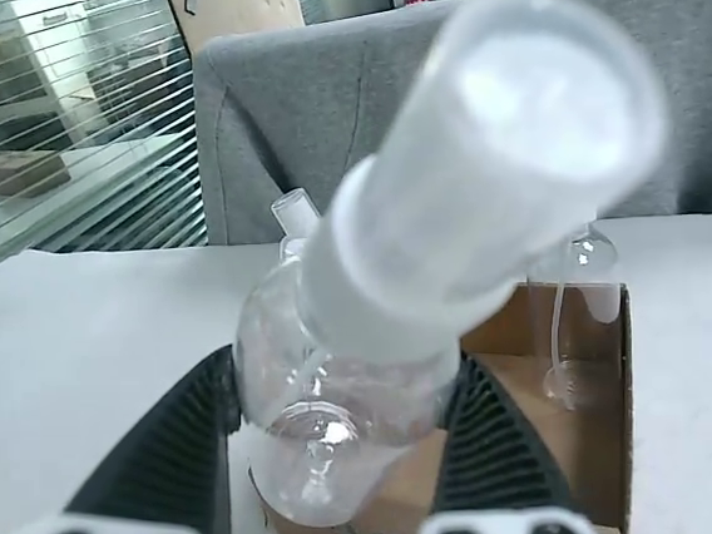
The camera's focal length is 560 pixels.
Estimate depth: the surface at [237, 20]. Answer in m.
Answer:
1.106 m.
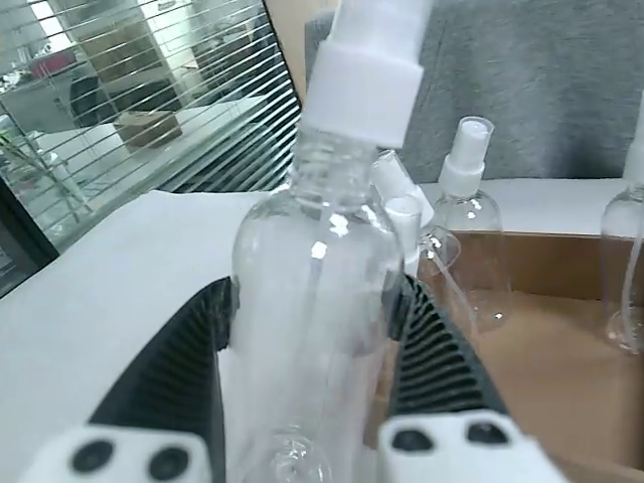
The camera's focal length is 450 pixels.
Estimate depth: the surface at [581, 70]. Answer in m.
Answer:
0.366 m.
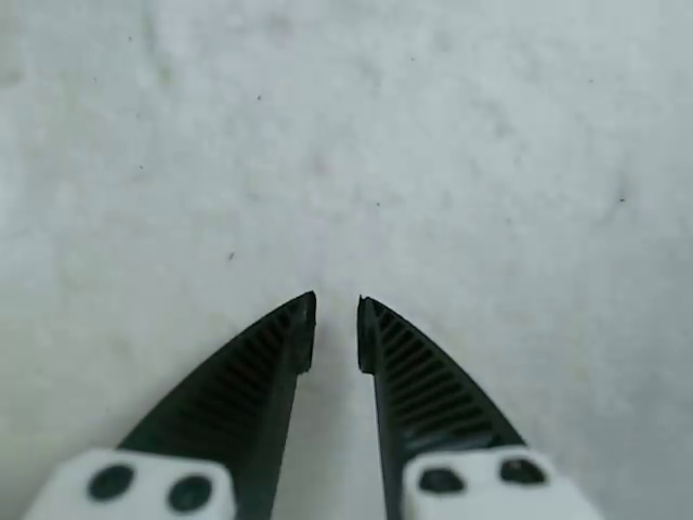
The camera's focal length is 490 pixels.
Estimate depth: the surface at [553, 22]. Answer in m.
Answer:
0.143 m.
